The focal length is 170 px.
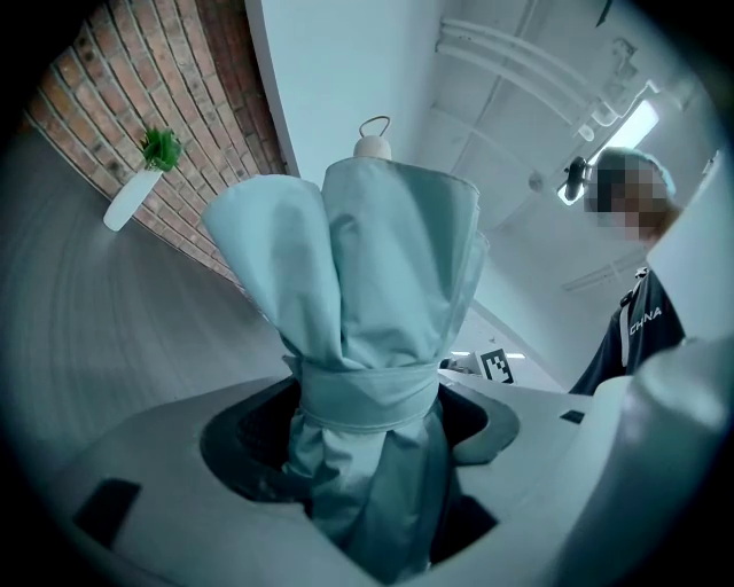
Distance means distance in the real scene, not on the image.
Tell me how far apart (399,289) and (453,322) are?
2.9 centimetres

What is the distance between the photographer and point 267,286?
5.7 centimetres

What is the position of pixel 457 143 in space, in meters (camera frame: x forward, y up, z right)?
(1.439, 1.621, 0.987)

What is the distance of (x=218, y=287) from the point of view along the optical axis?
677 mm

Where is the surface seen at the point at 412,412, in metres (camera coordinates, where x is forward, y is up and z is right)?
(0.060, -0.049, 0.018)

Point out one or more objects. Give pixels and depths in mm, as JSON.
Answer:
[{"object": "umbrella", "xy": [367, 343], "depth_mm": 60}]

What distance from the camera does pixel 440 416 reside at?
66mm

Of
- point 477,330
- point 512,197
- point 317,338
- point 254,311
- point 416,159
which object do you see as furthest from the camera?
point 477,330

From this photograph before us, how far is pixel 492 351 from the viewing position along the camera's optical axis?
19.5 cm

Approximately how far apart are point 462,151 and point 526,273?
1.691 m

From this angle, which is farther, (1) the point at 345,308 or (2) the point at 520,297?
(2) the point at 520,297

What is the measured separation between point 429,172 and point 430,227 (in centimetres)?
2.1

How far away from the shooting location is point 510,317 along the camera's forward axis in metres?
1.654

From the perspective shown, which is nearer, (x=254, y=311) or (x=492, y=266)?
(x=254, y=311)

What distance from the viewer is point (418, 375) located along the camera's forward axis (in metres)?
0.062

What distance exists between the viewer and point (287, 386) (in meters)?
0.068

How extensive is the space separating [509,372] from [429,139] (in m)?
2.382

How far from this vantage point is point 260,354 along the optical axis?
1.661 ft
